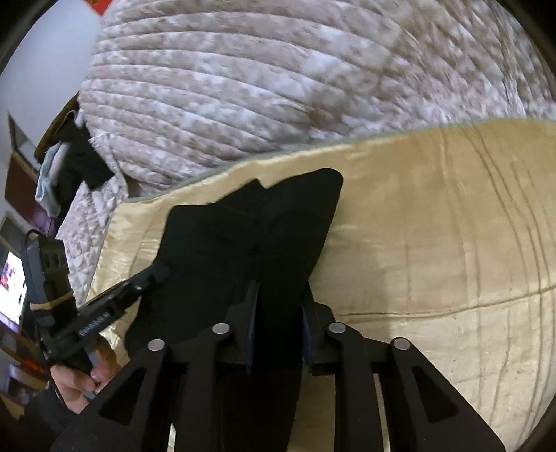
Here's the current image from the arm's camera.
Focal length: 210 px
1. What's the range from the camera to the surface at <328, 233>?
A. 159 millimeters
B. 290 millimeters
A
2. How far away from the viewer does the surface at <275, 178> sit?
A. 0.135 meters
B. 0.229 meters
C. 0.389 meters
B
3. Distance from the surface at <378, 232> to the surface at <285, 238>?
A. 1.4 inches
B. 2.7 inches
B
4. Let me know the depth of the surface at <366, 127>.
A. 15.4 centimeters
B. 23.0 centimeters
B
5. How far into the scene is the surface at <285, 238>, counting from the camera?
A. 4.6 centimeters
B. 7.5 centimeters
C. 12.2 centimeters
C
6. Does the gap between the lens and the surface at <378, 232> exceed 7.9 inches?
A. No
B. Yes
A
